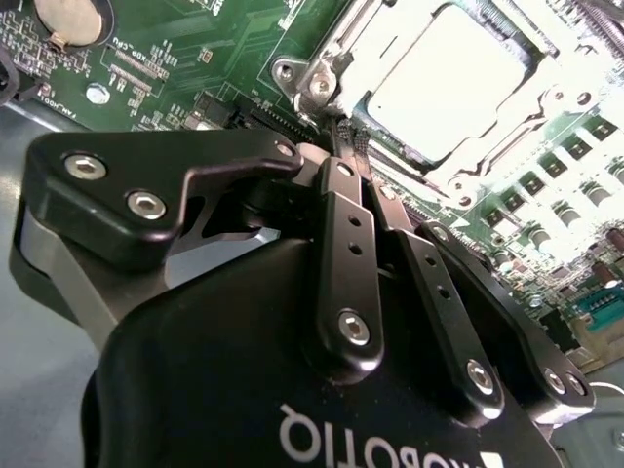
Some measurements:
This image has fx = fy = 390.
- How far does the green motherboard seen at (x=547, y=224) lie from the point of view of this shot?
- 0.177 meters
